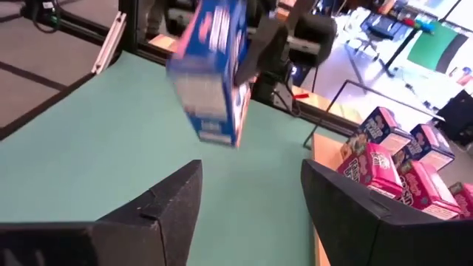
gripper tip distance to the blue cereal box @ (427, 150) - 0.418 m.
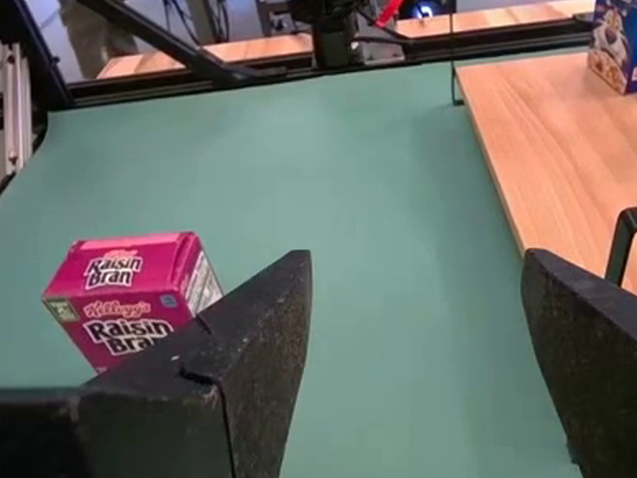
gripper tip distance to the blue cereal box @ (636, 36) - 0.439 m.
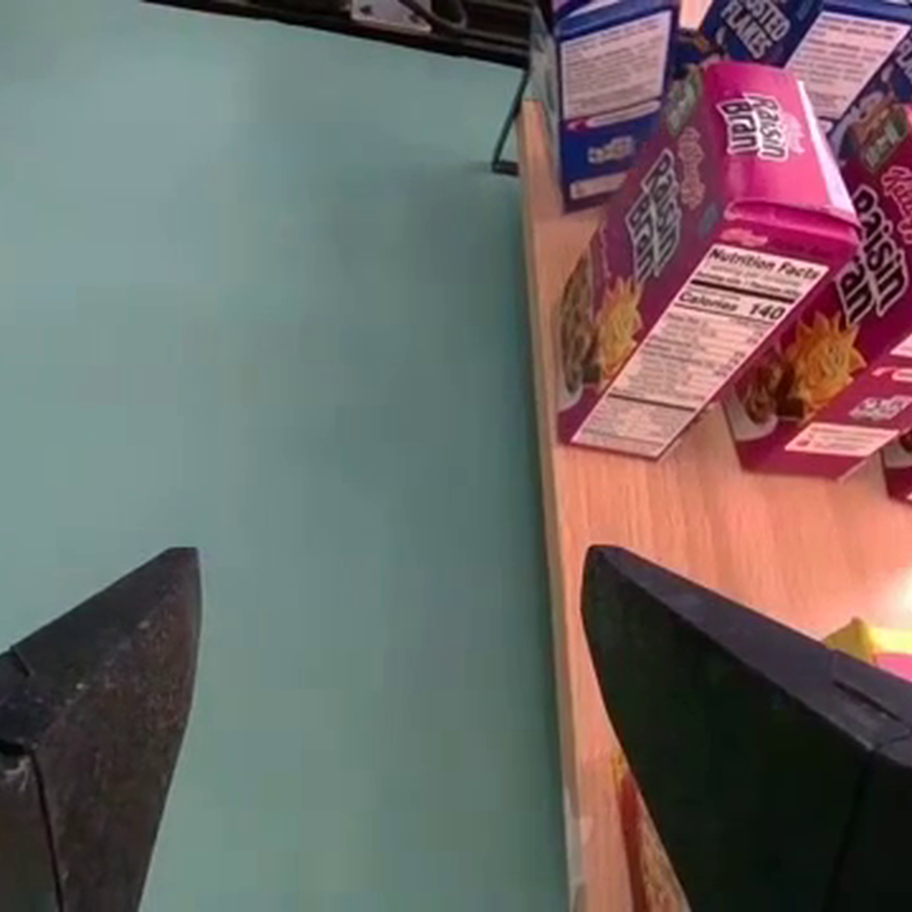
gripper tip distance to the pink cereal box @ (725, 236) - 0.176 m.
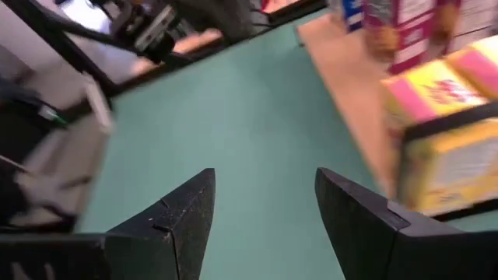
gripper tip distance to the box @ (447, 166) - 0.156 m.
